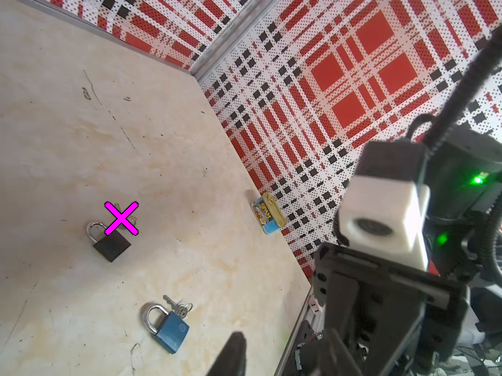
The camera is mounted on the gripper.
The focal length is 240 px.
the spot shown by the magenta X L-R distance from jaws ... left 9 inches
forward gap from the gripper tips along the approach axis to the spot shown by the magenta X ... 9 inches
